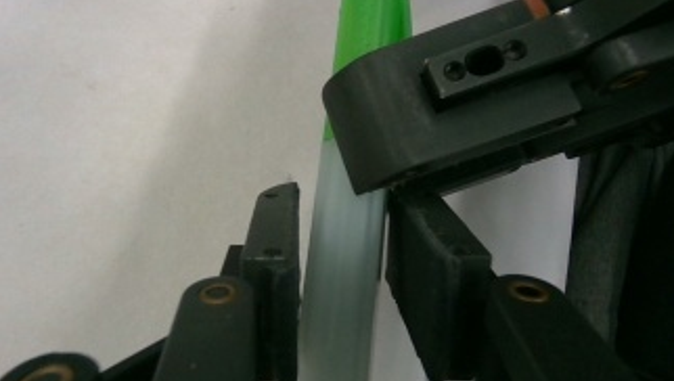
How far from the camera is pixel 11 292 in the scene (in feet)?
0.413

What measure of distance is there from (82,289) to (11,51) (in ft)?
0.277

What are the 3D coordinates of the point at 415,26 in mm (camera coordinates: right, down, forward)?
(32, -69, 192)

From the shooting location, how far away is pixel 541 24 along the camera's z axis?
0.236 ft

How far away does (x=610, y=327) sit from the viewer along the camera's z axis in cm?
24.8

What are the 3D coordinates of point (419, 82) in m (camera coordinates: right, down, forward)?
(0.014, -0.018, 0.077)

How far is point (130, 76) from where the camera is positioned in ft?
0.500

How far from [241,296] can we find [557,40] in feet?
0.202

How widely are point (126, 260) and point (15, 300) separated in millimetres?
32

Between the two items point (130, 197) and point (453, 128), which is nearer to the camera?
point (453, 128)

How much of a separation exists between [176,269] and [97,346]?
3.1cm

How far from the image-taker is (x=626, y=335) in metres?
0.246

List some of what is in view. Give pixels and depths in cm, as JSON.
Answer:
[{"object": "green cap", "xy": [371, 32], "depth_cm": 9.8}]

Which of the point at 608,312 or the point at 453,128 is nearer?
the point at 453,128

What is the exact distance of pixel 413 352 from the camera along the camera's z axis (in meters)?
0.154

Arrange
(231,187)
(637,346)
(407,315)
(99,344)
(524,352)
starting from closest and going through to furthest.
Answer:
(524,352) → (407,315) → (99,344) → (231,187) → (637,346)

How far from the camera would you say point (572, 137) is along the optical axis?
0.107m

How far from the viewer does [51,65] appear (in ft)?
0.479
